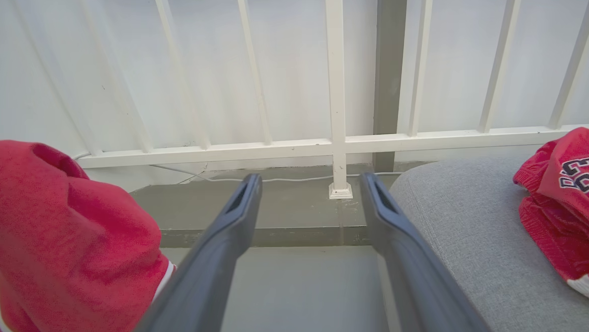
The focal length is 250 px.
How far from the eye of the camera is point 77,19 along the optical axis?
2.236 feet

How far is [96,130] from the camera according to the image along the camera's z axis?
805 mm

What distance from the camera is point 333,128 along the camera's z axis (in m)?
0.67

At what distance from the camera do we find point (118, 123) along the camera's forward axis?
2.758 ft

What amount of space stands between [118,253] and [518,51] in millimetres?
1113

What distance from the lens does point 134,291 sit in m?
0.22

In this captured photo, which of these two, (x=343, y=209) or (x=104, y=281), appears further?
(x=343, y=209)

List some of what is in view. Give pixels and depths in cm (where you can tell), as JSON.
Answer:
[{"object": "white railing", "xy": [334, 141], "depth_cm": 68.4}, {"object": "red jersey", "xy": [578, 191]}]

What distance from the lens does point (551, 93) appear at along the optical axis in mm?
786

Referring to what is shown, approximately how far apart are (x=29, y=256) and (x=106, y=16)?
37.15 inches

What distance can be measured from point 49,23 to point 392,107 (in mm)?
1041

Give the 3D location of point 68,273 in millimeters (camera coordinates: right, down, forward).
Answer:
(-162, 77, 174)

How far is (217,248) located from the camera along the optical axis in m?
0.07

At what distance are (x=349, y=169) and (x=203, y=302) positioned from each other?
91.0cm

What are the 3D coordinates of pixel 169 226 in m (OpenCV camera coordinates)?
(-0.374, 0.182, 0.747)

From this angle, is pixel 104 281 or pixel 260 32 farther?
pixel 260 32

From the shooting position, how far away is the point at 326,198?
771 millimetres

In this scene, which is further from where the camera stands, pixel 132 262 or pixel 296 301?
pixel 296 301
